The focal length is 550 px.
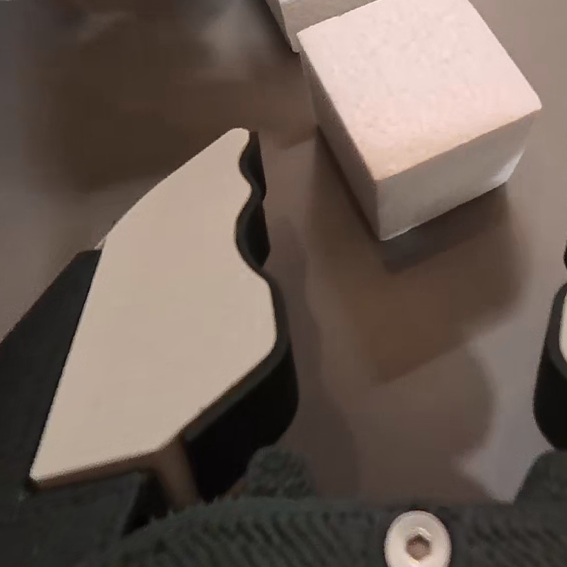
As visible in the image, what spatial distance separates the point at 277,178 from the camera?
0.184 meters

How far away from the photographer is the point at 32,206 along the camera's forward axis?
0.644 ft

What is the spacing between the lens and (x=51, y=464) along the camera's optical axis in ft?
0.241

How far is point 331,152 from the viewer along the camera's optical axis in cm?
18.2

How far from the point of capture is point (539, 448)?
15.1 cm

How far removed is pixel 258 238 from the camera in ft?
0.354

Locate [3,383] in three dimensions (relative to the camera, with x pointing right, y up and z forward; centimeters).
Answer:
(-3.2, -1.0, 8.3)

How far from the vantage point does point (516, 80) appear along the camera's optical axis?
124 mm

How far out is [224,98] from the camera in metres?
0.194

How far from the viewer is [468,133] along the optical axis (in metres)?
0.123
